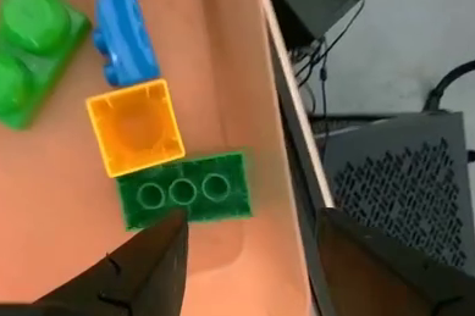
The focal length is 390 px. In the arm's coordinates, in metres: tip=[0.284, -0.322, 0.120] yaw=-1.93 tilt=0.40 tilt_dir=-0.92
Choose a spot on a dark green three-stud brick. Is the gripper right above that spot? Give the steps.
Dark green three-stud brick: at (184, 189)
Going straight down, the gripper lands at: (196, 189)
Offset right in the image ≈ -0.005 m
Offset up in the image ≈ -0.001 m
Image right, in the arm's axes = (cos(yaw), sin(yaw)) = (cos(-1.93), sin(-1.93)) = (-0.352, -0.936)
Image up, in the arm's axes = (-sin(yaw), cos(yaw)) = (0.936, -0.352)
Move = offset right * image right + offset up * image up = -0.005 * (-0.352, -0.936) + (-0.001) * (0.936, -0.352) = (0.001, 0.005) m
New position = tip + move = (0.284, -0.322) + (0.001, 0.005) = (0.285, -0.317) m
Length of the move = sqrt(0.001^2 + 0.005^2) = 0.005 m
Lined up (within 0.02 m)? 0.005 < 0.02, so yes
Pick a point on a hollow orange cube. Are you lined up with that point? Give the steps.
Hollow orange cube: at (136, 127)
Going straight down, the gripper lands at: (196, 189)
Offset right in the image ≈ -0.029 m
Offset up in the image ≈ 0.030 m
Image right, in the arm's axes = (cos(yaw), sin(yaw)) = (cos(-1.93), sin(-1.93)) = (-0.352, -0.936)
Image up, in the arm's axes = (-sin(yaw), cos(yaw)) = (0.936, -0.352)
Move = offset right * image right + offset up * image up = -0.029 * (-0.352, -0.936) + 0.030 * (0.936, -0.352) = (0.038, 0.017) m
New position = tip + move = (0.284, -0.322) + (0.038, 0.017) = (0.322, -0.305) m
Length of the move = sqrt(0.038^2 + 0.017^2) = 0.042 m
Lined up (within 0.02 m)? 0.042 >= 0.02, so no
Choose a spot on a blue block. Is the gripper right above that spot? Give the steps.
Blue block: at (126, 28)
Going straight down, the gripper lands at: (196, 189)
Offset right in the image ≈ -0.034 m
Offset up in the image ≈ 0.071 m
Image right, in the arm's axes = (cos(yaw), sin(yaw)) = (cos(-1.93), sin(-1.93)) = (-0.352, -0.936)
Image up, in the arm's axes = (-sin(yaw), cos(yaw)) = (0.936, -0.352)
Move = offset right * image right + offset up * image up = -0.034 * (-0.352, -0.936) + 0.071 * (0.936, -0.352) = (0.078, 0.007) m
New position = tip + move = (0.284, -0.322) + (0.078, 0.007) = (0.362, -0.315) m
Length of the move = sqrt(0.078^2 + 0.007^2) = 0.078 m
Lined up (within 0.02 m)? 0.078 >= 0.02, so no
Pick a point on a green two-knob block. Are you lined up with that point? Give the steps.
Green two-knob block: at (15, 54)
Going straight down, the gripper lands at: (196, 189)
Offset right in the image ≈ -0.080 m
Offset up in the image ≈ 0.061 m
Image right, in the arm's axes = (cos(yaw), sin(yaw)) = (cos(-1.93), sin(-1.93)) = (-0.352, -0.936)
Image up, in the arm's axes = (-sin(yaw), cos(yaw)) = (0.936, -0.352)
Move = offset right * image right + offset up * image up = -0.080 * (-0.352, -0.936) + 0.061 * (0.936, -0.352) = (0.085, 0.053) m
New position = tip + move = (0.284, -0.322) + (0.085, 0.053) = (0.369, -0.269) m
Length of the move = sqrt(0.085^2 + 0.053^2) = 0.100 m
Lined up (within 0.02 m)? 0.100 >= 0.02, so no
